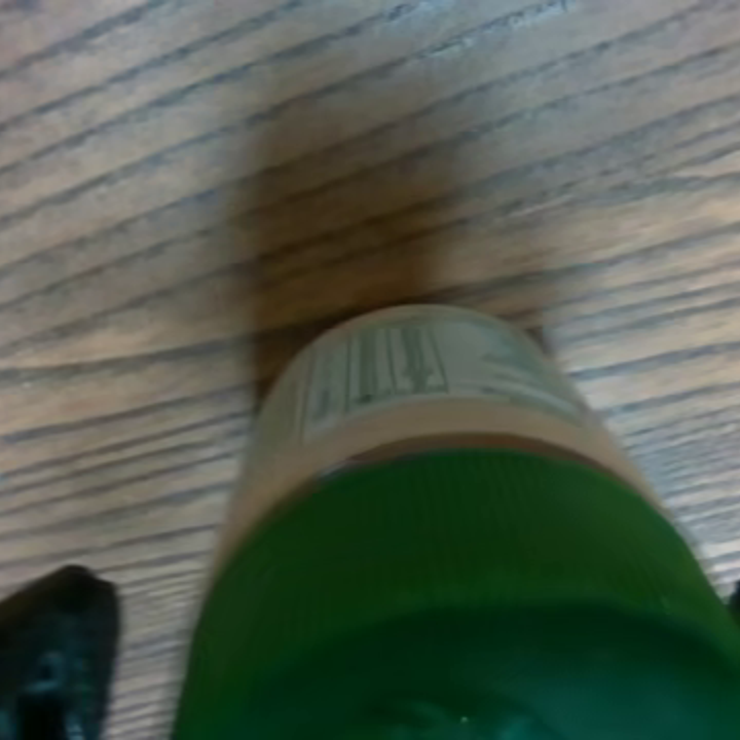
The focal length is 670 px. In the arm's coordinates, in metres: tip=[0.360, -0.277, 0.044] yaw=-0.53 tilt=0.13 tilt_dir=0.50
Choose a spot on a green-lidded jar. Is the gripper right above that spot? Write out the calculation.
Green-lidded jar: at (463, 595)
Going straight down, the gripper lands at: (393, 450)
Gap right in the picture ≈ 0.002 m
Gap up in the picture ≈ 0.028 m, ignoring height (the point only appears below the landing spot because of the viewpoint)
Picture right, in the arm's axes = (cos(yaw), sin(yaw)) = (cos(-0.53), sin(-0.53)) = (0.863, -0.506)
Picture up, in the arm's axes = (-sin(yaw), cos(yaw)) = (0.506, 0.863)
Move = gap right × picture right + gap up × picture up = 0.002 × (0.863, -0.506) + 0.028 × (0.506, 0.863) = (0.016, 0.023) m
New position = tip + move = (0.360, -0.277) + (0.016, 0.023) = (0.376, -0.254) m
Length of the move = √(0.016² + 0.023²) = 0.028 m
Lined up (within 0.02 m)? 0.028 ≥ 0.02, so no
